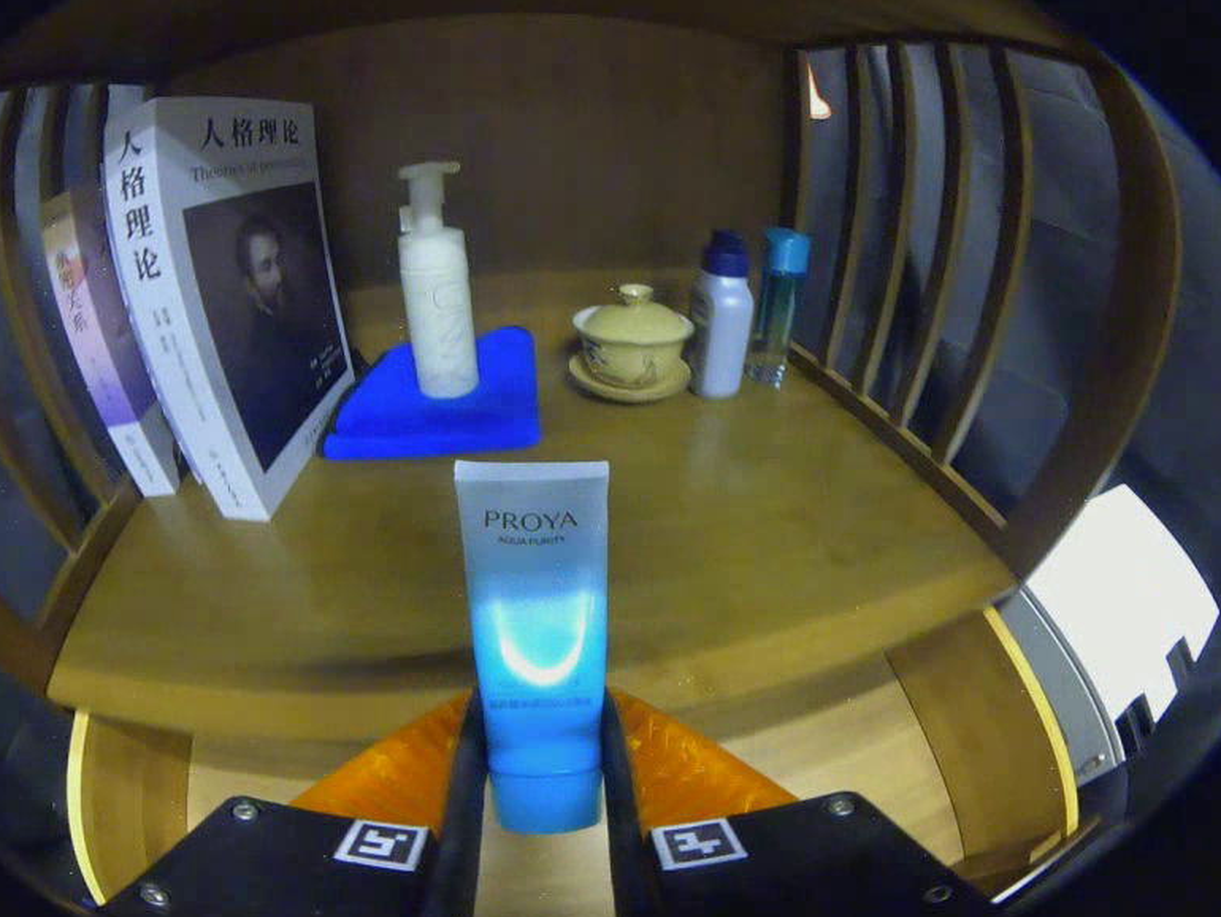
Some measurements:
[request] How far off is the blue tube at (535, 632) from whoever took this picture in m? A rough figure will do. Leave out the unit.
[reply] 0.12
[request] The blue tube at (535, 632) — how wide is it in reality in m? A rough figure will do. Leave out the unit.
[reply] 0.03
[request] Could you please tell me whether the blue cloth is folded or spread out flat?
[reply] The blue cloth is folded.
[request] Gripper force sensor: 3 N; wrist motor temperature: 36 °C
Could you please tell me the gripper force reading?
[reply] The gripper force reading is 3 N.
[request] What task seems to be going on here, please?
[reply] The gripper seems to be picking up a tube of PROYA product from the shelf or placing it there.
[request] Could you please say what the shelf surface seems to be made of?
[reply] The shelf surface seems to be made of wood.
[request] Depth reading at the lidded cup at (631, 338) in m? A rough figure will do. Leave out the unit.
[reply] 0.32
